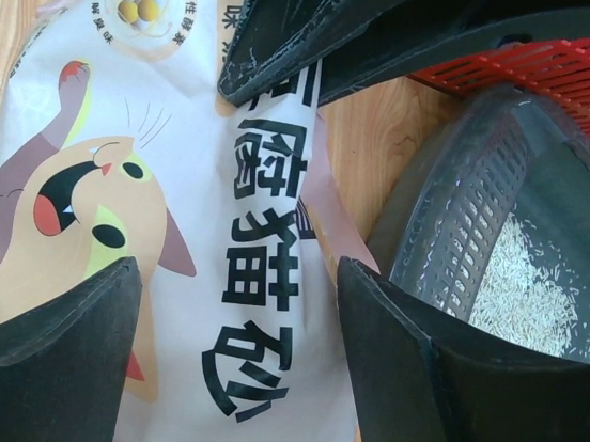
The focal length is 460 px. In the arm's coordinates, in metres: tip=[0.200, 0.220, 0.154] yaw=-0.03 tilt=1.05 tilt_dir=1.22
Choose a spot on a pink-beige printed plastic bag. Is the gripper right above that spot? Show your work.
Pink-beige printed plastic bag: at (152, 174)
Spot straight below the gripper: (218, 272)
Error right in the image ≈ -0.017 m
Error up in the image ≈ 0.035 m
Image right, in the arm's axes = (cos(yaw), sin(yaw)) = (cos(-0.03), sin(-0.03)) = (1.000, -0.030)
Image up, in the arm's axes = (-sin(yaw), cos(yaw)) = (0.030, 1.000)
Move = error right × image right + error up × image up = -0.017 × (1.000, -0.030) + 0.035 × (0.030, 1.000) = (-0.016, 0.036) m
Goal = tip + move = (0.200, 0.220) + (-0.016, 0.036) = (0.184, 0.256) m
Distance to move = √((-0.016)² + 0.036²) = 0.039 m
Lined up (within 0.02 m)? 0.039 ≥ 0.02, so no
